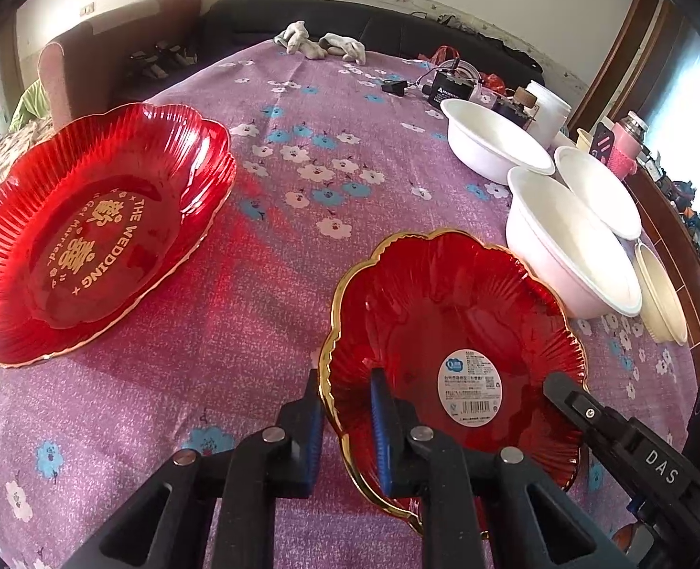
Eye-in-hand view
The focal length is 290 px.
- Please compute the straight-line distance between the smaller red gold-rimmed plate located at (448,337) and the spot at (412,87). Report lengths in mm. Number only.
= 434
- Give me the range from the camera to the spot at (321,138). Report lengths in mm. Number only.
= 241
- How much farther off is the spot at (368,97) than the spot at (387,530) (mm)? Number only.
= 236
